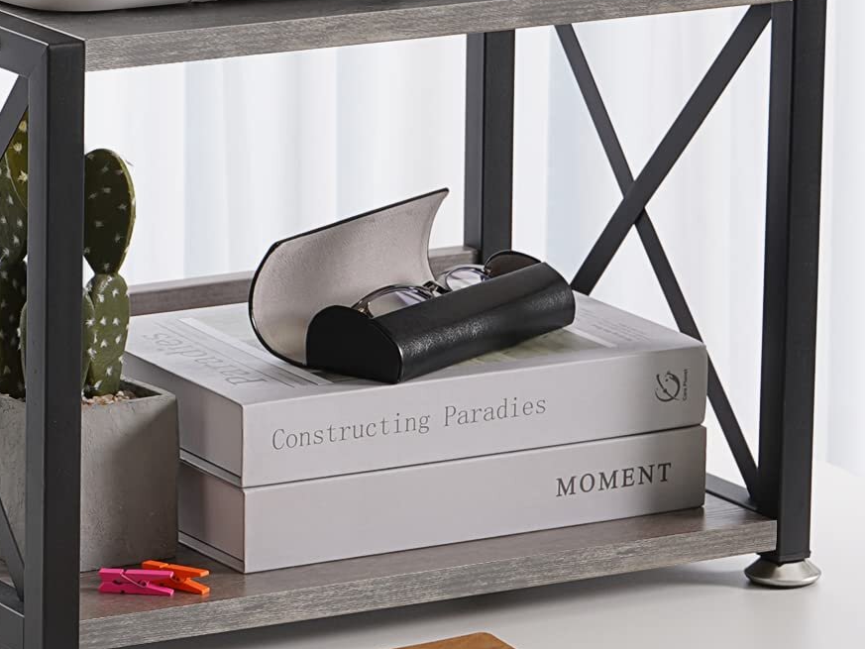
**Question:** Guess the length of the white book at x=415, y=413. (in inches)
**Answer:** 10.8in

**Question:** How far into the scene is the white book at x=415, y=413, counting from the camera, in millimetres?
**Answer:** 1927mm

